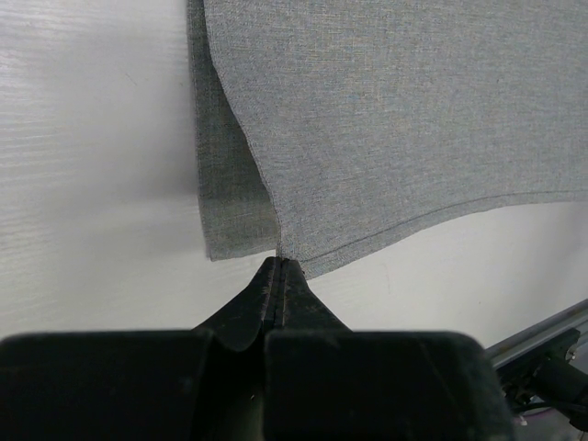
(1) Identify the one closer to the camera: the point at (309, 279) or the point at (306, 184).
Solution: the point at (306, 184)
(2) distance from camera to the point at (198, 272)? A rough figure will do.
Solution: 21 centimeters
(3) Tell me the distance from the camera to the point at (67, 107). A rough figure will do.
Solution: 15 centimeters
